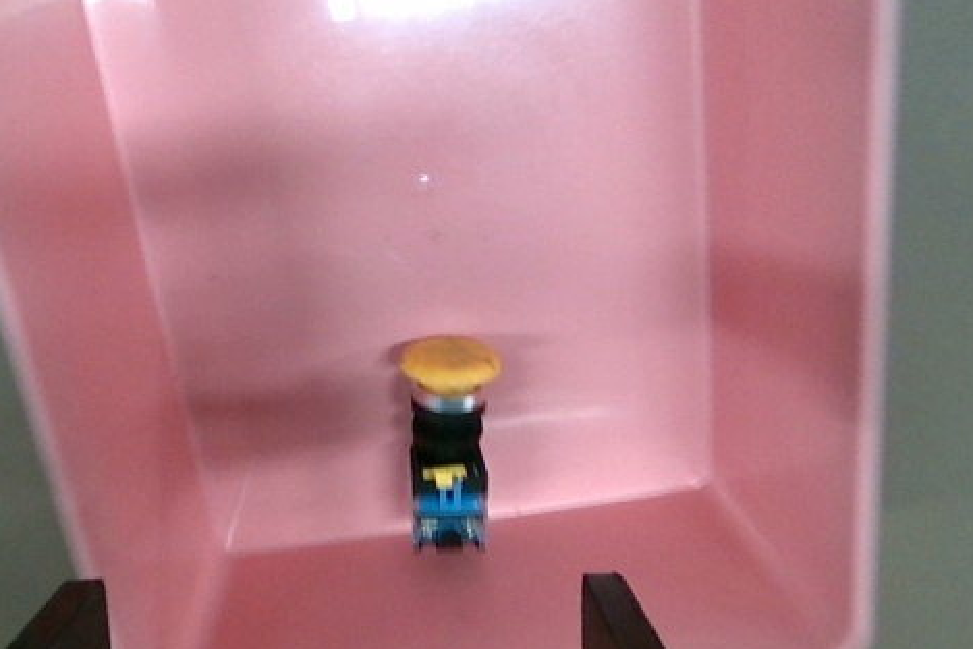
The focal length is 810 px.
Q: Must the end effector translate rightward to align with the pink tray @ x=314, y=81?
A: no
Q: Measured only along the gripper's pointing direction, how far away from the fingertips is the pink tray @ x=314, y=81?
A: Looks like 5.9 in.
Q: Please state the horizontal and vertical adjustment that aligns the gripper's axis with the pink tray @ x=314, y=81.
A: Go 0.8 in left and 4.9 in up.
